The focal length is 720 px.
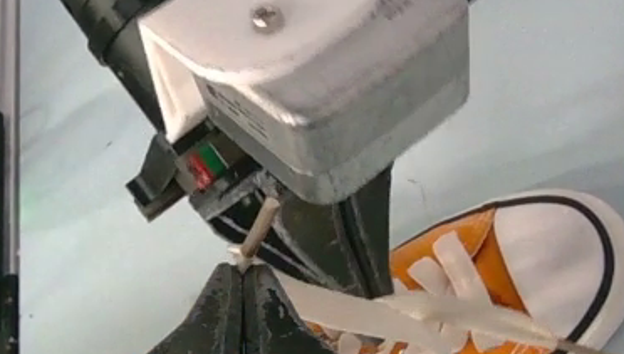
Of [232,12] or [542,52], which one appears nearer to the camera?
[232,12]

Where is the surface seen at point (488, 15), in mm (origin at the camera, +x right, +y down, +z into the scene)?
(97, -90, 414)

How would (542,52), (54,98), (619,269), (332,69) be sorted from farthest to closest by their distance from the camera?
(54,98)
(542,52)
(619,269)
(332,69)

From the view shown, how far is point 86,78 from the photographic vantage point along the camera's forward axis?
56.8 cm

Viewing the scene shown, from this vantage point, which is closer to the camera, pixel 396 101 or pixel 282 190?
pixel 396 101

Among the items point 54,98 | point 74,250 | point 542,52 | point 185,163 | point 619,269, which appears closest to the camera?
point 185,163

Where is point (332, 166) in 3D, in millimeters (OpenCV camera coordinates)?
(3, -2, 127)

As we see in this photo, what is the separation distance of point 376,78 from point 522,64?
0.294 metres

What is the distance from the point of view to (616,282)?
302 millimetres

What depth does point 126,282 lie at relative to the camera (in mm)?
475

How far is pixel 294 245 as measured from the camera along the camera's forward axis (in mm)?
214

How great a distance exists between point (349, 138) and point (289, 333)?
3.7cm

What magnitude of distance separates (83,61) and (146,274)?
0.685 ft

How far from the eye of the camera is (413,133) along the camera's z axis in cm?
13.6

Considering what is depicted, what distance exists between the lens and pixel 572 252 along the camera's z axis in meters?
0.307

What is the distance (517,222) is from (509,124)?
0.264 ft

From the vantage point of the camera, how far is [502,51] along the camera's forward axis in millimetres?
403

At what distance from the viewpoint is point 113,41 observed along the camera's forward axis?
0.205 meters

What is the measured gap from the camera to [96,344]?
46.8 cm

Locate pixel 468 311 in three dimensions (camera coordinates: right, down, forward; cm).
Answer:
(6.3, 5.5, 30.2)

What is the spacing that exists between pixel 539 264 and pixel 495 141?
9.4cm

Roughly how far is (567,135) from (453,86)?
25.5 cm
